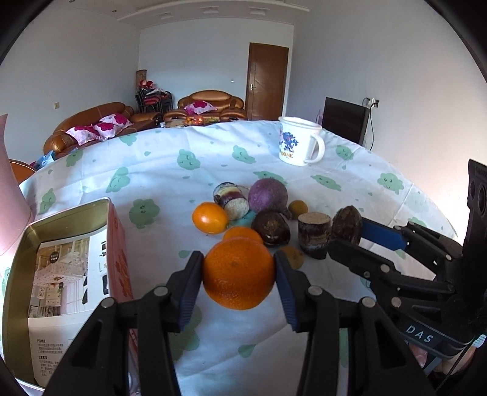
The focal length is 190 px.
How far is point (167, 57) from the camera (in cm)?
291.5
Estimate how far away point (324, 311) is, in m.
0.06
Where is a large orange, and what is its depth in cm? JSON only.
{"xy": [238, 273], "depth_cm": 9.7}
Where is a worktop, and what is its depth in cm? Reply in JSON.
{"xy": [380, 189], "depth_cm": 31.7}
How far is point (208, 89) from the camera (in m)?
3.45
